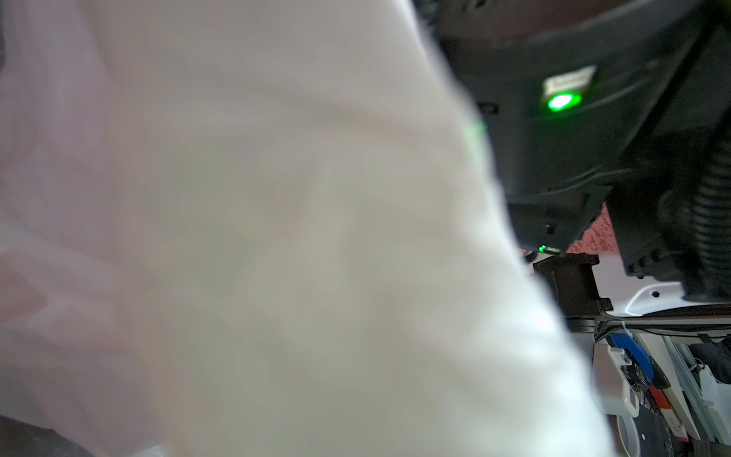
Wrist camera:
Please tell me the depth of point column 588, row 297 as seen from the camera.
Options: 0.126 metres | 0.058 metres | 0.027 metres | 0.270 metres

0.270 metres

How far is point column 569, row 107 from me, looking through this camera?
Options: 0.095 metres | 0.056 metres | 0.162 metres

0.056 metres

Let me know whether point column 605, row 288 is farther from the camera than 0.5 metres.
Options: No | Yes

No

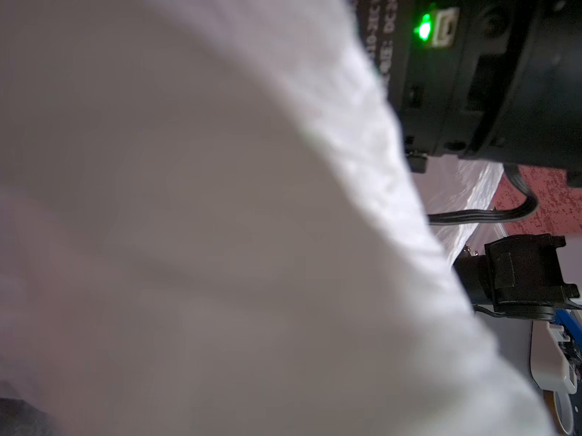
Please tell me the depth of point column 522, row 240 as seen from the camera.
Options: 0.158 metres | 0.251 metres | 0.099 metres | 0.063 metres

0.251 metres

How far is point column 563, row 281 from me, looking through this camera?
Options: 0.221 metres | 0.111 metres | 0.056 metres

0.221 metres

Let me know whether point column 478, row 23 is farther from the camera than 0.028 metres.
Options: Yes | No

Yes

